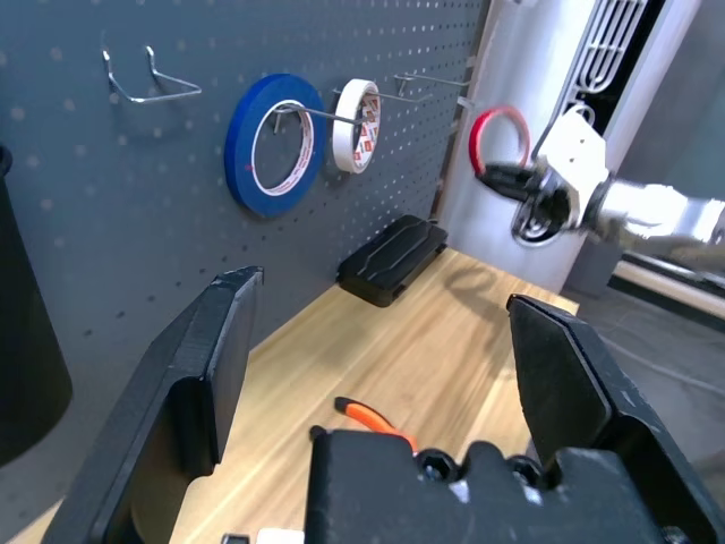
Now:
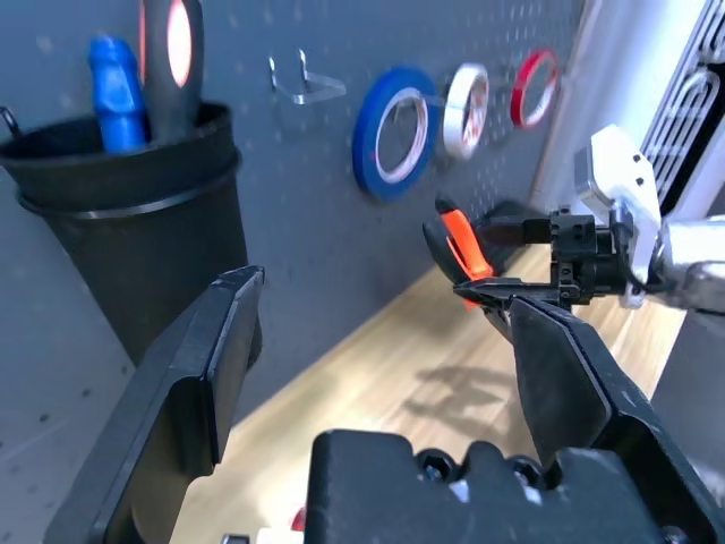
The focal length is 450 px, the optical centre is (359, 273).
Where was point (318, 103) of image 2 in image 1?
[174, 105]
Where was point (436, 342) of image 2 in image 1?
[328, 369]
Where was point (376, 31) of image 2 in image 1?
[248, 31]
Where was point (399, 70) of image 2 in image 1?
[278, 77]
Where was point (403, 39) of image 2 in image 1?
[282, 43]
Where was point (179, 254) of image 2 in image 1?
out of view
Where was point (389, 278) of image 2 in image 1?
[277, 299]
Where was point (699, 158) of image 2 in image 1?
hidden
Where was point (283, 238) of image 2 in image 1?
[137, 259]
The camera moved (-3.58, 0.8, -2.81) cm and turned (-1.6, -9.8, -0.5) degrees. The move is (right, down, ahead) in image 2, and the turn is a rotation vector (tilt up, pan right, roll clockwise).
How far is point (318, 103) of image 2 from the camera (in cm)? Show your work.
In image 1: (174, 105)
Lens distortion: small
With the camera's turn undone = (174, 105) rotated by (1.6, 9.8, 0.5) degrees = (259, 99)
Disparity in x = 259 − 318 = -59 px
Pixels from centre = 259 − 359 = -100 px
Depth = (focal length × move right − pixels from centre × move ahead) ÷ disparity = (450 × (-3.58) − (-100) × (-2.81)) ÷ (-59) = (-1611 − 281) ÷ (-59) = -1892 ÷ (-59) = 32.1 cm
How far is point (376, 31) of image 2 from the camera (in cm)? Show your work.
In image 1: (248, 31)
Lens distortion: small
With the camera's turn undone = (248, 31) rotated by (1.6, 9.8, 0.5) degrees = (328, 21)
Disparity in x = 328 − 376 = -48 px
Pixels from centre = 328 − 359 = -31 px
Depth = (focal length × move right − pixels from centre × move ahead) ÷ disparity = (450 × (-3.58) − (-31) × (-2.81)) ÷ (-48) = (-1611 − 87.11) ÷ (-48) = -1698.11 ÷ (-48) = 35.4 cm
